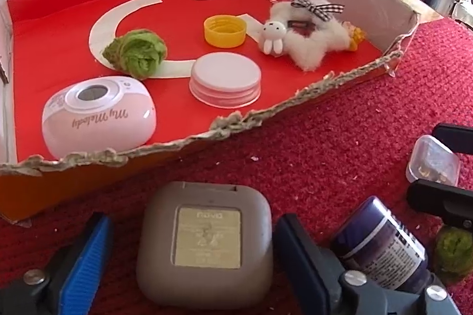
### Which side of the frame should the arm head for if it wants to avoid the green fuzzy ball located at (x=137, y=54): left or right?
Right.

### Suppose the white plush toy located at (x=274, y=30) stays put and the green fuzzy ball gets nudged toward it. Seen from the camera, does the green fuzzy ball slide right or left?
Right.

